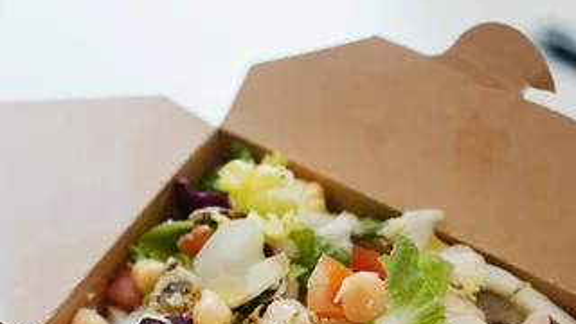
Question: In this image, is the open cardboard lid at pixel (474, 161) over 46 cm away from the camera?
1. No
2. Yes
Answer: 2. Yes

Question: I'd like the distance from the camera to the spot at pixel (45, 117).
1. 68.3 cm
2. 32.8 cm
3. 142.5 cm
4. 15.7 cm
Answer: 1. 68.3 cm

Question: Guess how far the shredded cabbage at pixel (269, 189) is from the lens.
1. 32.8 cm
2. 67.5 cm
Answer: 2. 67.5 cm

